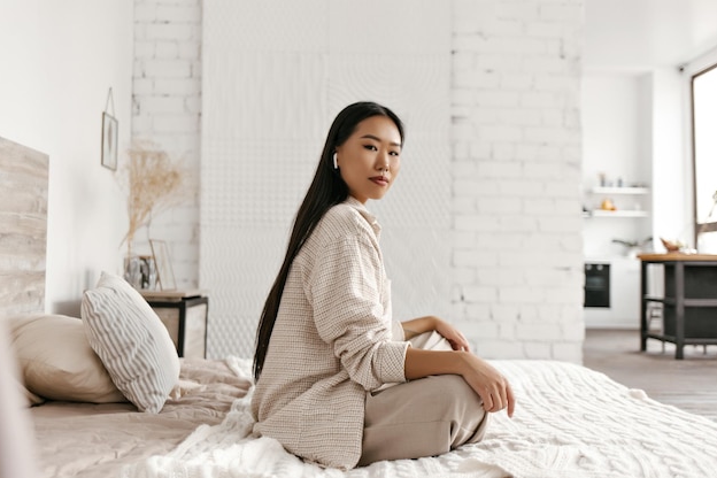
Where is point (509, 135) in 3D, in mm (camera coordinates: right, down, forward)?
(986, -679, 4695)

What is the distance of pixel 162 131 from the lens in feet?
15.0

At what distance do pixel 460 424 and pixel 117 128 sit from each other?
129 inches

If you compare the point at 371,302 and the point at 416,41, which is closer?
the point at 371,302

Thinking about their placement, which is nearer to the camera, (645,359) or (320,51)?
(320,51)

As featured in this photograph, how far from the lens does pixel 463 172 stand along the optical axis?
184 inches

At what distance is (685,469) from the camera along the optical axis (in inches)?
56.2

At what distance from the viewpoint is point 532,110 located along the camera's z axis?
15.5 feet

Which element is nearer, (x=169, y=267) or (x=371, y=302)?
(x=371, y=302)

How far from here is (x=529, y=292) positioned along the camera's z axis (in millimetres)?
4664

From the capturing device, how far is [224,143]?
453cm

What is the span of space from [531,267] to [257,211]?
1798 millimetres

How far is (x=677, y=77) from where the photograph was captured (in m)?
9.08

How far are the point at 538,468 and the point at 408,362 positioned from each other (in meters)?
0.35

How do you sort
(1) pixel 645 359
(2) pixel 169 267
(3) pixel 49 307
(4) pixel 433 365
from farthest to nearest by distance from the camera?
(1) pixel 645 359
(2) pixel 169 267
(3) pixel 49 307
(4) pixel 433 365

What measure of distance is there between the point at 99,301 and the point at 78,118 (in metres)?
1.65

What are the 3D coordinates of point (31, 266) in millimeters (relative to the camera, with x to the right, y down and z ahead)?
(-1250, 103, 2750)

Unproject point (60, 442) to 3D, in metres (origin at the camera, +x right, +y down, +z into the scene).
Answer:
(-0.65, 0.44, 1.56)

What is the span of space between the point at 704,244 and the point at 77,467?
8505 mm

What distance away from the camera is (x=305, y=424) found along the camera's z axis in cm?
158

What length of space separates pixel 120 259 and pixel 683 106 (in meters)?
7.48

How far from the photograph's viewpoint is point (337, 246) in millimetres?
1634

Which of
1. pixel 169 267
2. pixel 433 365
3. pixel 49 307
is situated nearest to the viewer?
pixel 433 365
